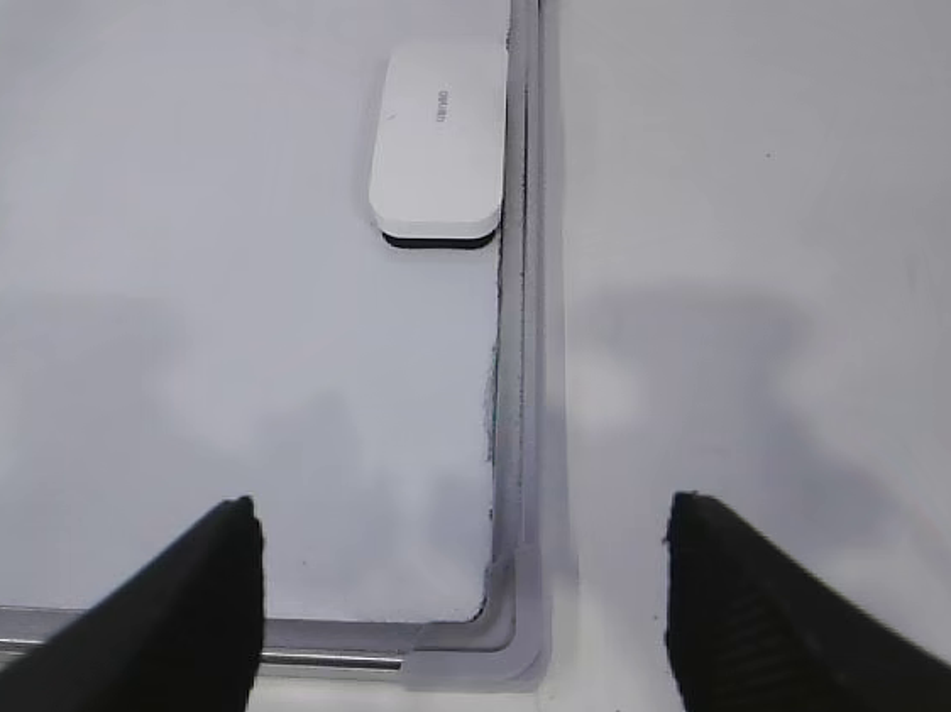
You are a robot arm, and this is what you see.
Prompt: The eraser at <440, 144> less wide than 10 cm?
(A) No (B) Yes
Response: B

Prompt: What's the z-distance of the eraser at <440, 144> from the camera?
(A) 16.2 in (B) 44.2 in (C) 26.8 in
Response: A

